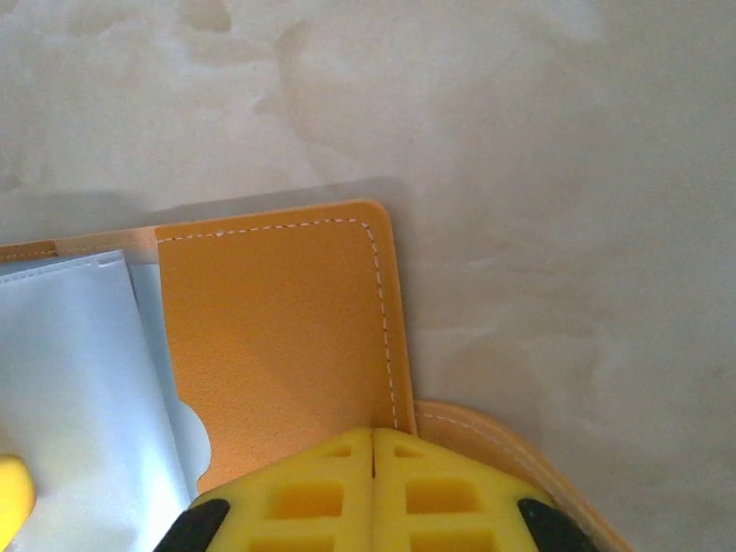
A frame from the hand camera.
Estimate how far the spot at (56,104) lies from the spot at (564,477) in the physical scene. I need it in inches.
Roughly 5.9 inches
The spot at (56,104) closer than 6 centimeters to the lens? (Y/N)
N
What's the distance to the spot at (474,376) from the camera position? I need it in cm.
Roughly 8.7 centimeters
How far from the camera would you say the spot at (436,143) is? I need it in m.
Roughly 0.081 meters
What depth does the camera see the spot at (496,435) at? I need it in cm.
Roughly 8.5 centimeters
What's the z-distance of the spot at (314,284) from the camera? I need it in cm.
Roughly 9.1 centimeters
